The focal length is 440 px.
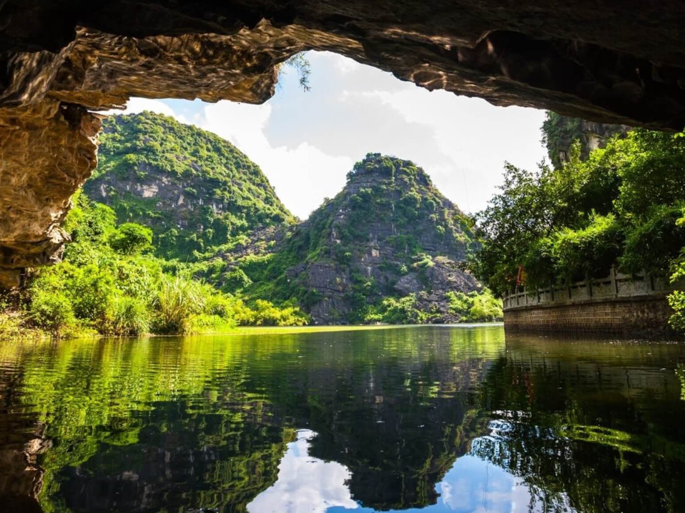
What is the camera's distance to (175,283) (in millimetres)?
29471

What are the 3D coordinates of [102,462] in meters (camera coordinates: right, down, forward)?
(-1.73, 1.49, 3.30)

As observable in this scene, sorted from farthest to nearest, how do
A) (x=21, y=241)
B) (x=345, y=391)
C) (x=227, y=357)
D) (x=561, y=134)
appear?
(x=561, y=134) → (x=21, y=241) → (x=227, y=357) → (x=345, y=391)

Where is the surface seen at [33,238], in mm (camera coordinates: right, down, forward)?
(-10931, -637, 16270)

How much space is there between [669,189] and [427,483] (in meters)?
19.6

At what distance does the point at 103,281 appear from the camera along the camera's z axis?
24241 millimetres

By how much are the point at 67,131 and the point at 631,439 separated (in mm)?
12555

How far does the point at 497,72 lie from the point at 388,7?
2.47 meters

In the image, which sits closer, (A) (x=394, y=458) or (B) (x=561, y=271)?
(A) (x=394, y=458)

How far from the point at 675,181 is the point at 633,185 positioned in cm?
142

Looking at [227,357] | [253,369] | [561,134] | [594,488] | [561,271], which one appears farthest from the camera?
[561,134]

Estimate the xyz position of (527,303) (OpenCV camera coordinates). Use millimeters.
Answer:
(11608, 2968, 27205)

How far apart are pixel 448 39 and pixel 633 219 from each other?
645 inches

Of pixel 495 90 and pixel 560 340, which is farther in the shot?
pixel 560 340

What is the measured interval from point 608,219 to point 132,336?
24748 mm

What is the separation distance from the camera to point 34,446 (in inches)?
142

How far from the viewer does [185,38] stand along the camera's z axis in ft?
24.0

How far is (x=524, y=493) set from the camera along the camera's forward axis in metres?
2.64

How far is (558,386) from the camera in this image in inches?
248

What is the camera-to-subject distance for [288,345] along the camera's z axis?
60.5ft

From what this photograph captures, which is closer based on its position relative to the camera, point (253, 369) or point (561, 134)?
point (253, 369)

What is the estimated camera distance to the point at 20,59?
5143mm

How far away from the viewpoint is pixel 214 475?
10.0ft
